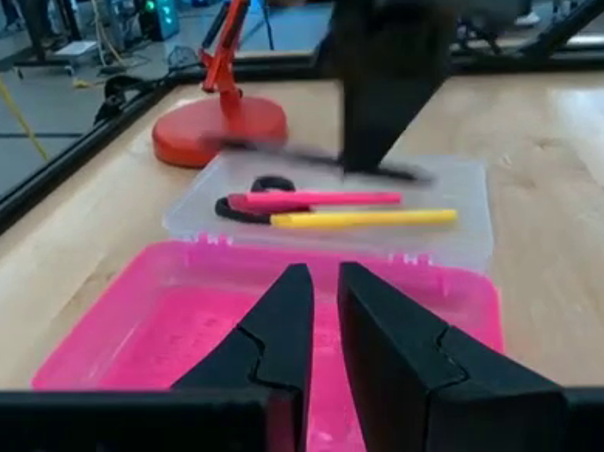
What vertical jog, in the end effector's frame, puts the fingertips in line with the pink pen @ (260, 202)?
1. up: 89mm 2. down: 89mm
2.
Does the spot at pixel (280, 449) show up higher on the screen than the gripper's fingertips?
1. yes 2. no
2.
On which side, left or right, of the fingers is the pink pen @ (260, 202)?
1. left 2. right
1.
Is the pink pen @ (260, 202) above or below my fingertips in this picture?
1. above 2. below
1.
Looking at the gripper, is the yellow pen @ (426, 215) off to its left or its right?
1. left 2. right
2.
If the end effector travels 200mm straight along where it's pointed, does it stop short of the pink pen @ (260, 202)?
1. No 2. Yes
2.
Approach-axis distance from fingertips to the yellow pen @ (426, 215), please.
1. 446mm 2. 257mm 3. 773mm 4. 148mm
2.
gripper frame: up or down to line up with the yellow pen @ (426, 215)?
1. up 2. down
2.
